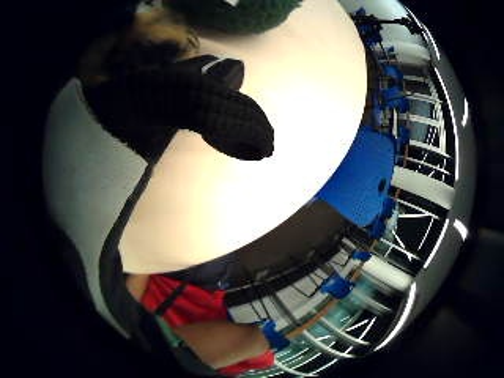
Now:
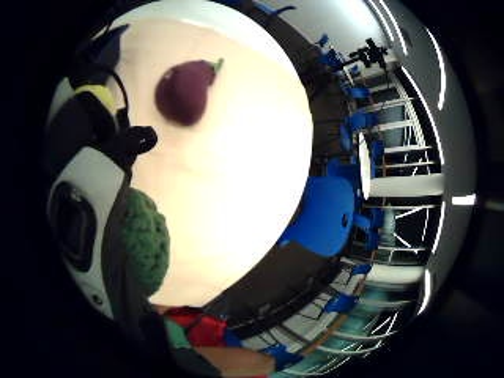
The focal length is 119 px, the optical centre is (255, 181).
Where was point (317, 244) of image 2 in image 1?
[350, 208]
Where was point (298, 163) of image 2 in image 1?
[357, 82]
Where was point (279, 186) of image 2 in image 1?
[344, 90]
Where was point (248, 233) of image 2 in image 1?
[305, 133]
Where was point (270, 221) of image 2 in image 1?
[333, 132]
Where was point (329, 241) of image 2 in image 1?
[364, 207]
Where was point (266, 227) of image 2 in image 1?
[329, 140]
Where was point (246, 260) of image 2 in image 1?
[291, 192]
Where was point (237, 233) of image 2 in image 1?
[289, 121]
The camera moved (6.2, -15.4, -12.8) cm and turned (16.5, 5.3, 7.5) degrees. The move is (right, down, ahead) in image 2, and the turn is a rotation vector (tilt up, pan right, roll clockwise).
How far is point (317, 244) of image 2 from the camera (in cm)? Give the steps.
Match in image 1: (350, 208)
Lens distortion: too large to triangulate
Estimated depth ≈ 54.1 cm
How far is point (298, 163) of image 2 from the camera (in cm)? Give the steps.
Match in image 1: (357, 82)
Lens distortion: too large to triangulate
Estimated depth ≈ 38.8 cm
